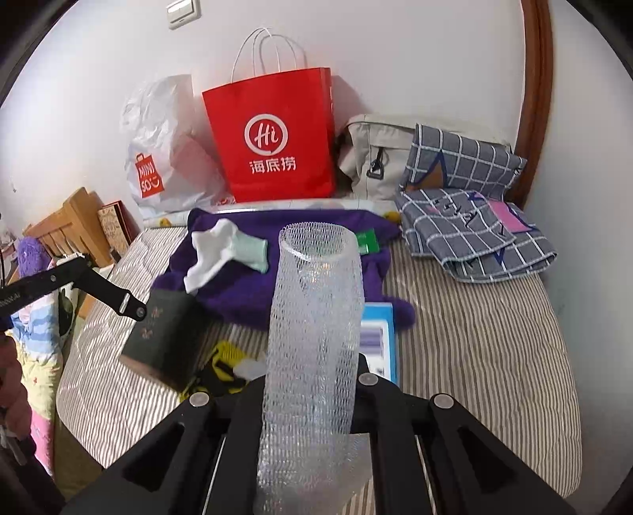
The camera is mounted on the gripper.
Measured from the camera, the spot at pixel <446, 109> is 40 centimetres away.
The distance separating the spot at pixel <446, 109> and the spot at pixel <520, 202> is roughly 32 centimetres.
The actual distance between the spot at pixel <135, 392> and the spot at pixel <314, 322> is close to 35 centimetres.
Looking through the camera, the spot at pixel <412, 168> is about 37 centimetres away.
Along the camera's viewing axis, the spot at pixel <135, 392> is 24 centimetres out.
From the camera's viewpoint, the closer of the spot at pixel <520, 202> and the spot at pixel <410, 74> is the spot at pixel <410, 74>.
Measured from the camera, the spot at pixel <272, 125> is 38 centimetres away.
The spot at pixel <314, 322> is at a depth of 7 centimetres.
